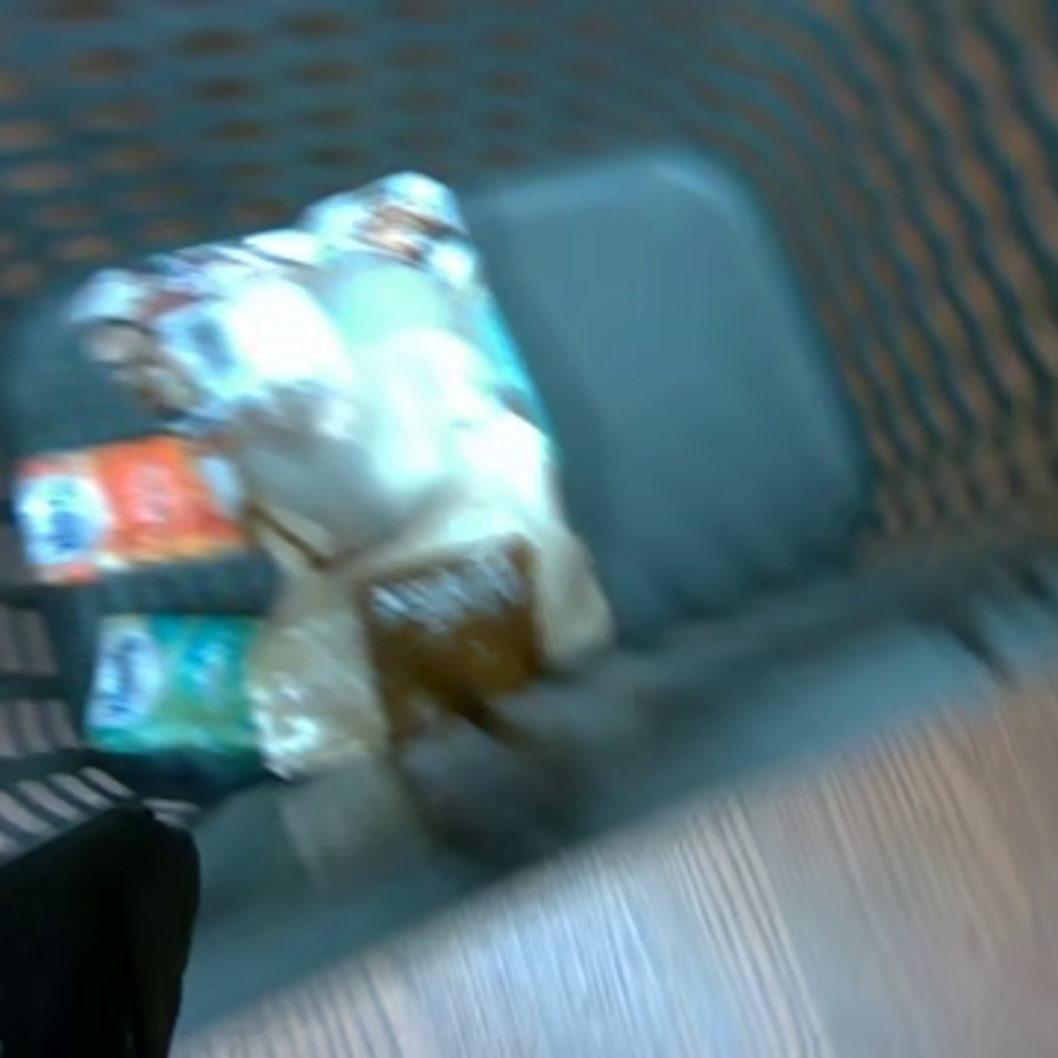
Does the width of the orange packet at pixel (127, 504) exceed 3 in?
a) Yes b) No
b
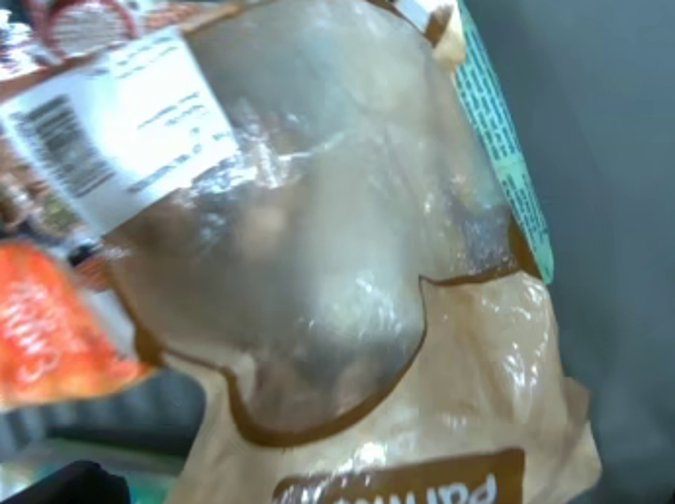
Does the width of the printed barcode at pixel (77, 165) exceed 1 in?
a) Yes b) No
b
